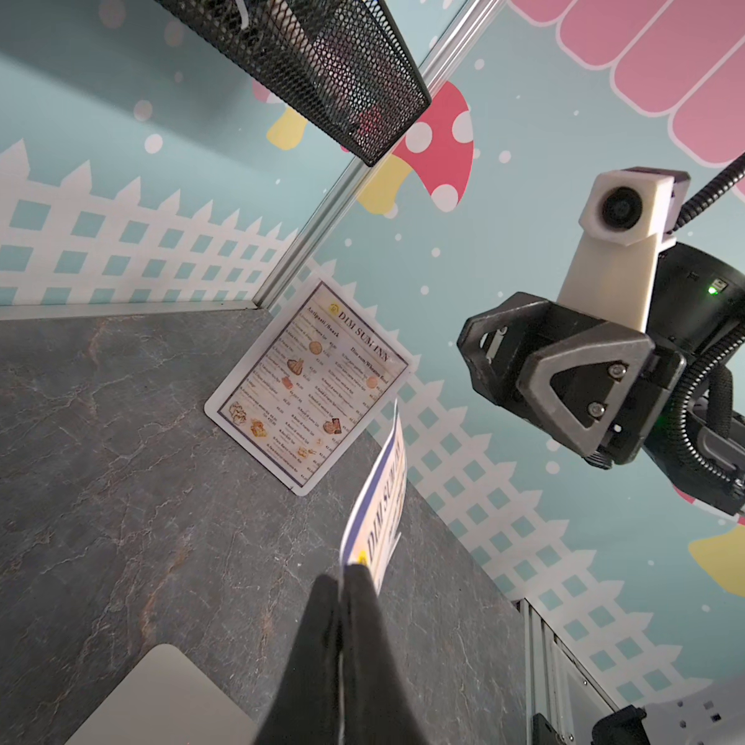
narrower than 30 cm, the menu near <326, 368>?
Yes.
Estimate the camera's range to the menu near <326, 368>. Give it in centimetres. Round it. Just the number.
51
